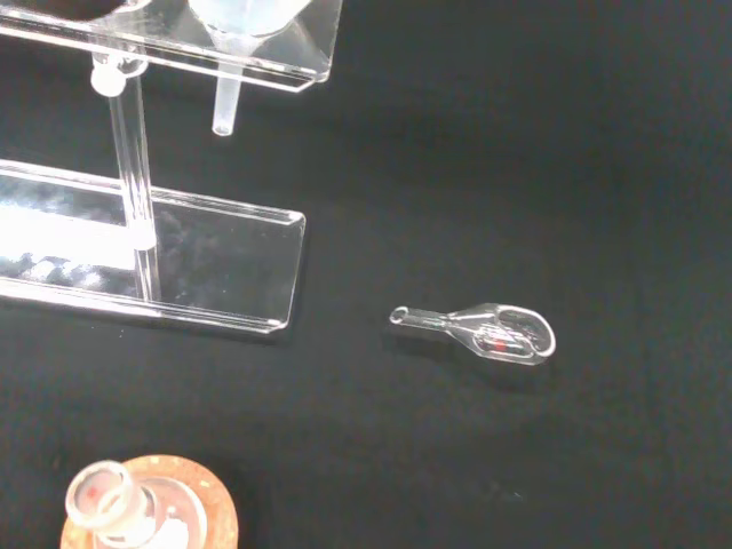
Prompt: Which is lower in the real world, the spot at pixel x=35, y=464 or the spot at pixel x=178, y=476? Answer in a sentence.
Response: It's the spot at pixel x=35, y=464.

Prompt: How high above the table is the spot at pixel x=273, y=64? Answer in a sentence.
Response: Its height is 0.186 metres.

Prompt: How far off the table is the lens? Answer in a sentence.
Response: The camera is at 0.374 metres.

